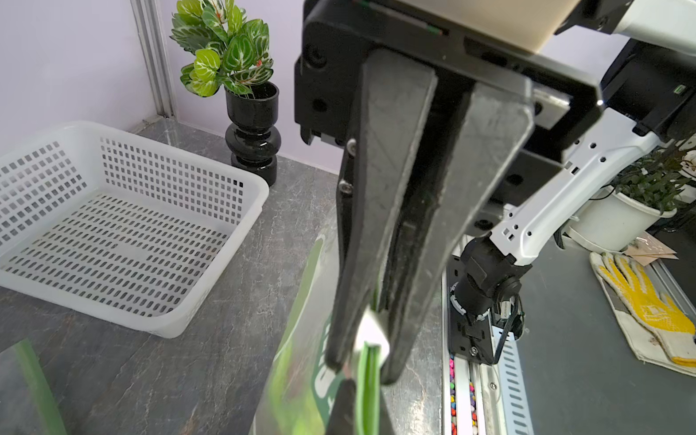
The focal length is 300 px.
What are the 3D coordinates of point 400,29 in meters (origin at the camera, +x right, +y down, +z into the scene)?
(0.015, -0.051, 0.089)

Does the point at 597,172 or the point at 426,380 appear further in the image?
the point at 426,380

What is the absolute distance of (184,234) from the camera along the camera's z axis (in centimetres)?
50.2

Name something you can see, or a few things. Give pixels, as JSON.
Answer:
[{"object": "white slider", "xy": [371, 332]}]

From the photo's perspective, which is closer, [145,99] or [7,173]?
[7,173]

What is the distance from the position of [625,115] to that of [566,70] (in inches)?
12.04

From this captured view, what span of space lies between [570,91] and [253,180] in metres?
0.45

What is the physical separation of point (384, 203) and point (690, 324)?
2.880 ft

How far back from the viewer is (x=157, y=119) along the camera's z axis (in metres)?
0.76

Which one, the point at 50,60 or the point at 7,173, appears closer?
the point at 7,173

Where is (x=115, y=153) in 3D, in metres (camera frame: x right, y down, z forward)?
(-0.387, -0.099, 0.507)

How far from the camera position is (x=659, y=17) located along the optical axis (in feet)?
0.69

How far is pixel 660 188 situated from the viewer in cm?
62.7

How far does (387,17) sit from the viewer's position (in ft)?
0.30

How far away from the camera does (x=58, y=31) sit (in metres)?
0.53

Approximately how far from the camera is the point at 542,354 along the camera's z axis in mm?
483

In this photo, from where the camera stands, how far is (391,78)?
0.08 metres

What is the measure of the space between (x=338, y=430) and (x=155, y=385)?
0.39 meters
